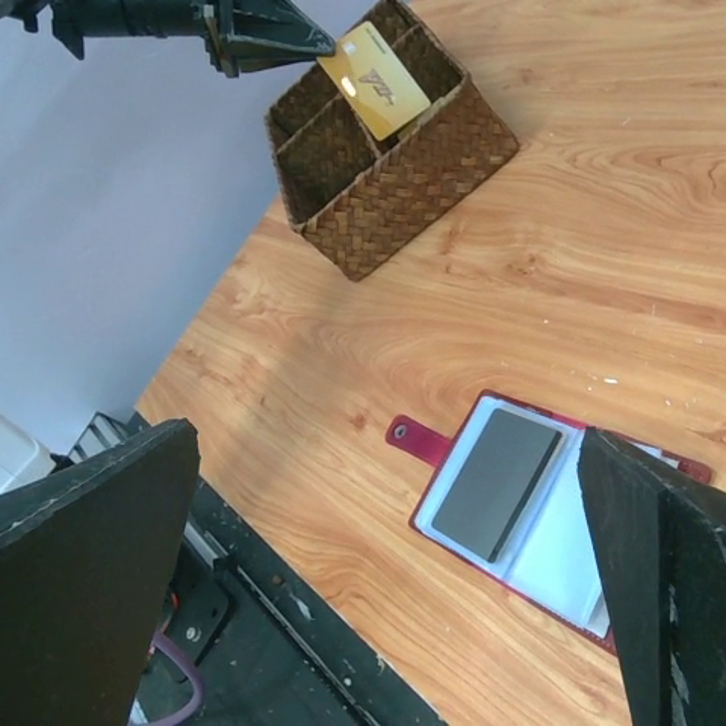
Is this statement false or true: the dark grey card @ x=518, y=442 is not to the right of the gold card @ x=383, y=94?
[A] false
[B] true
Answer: A
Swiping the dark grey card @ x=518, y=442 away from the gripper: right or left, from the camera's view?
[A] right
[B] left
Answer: A
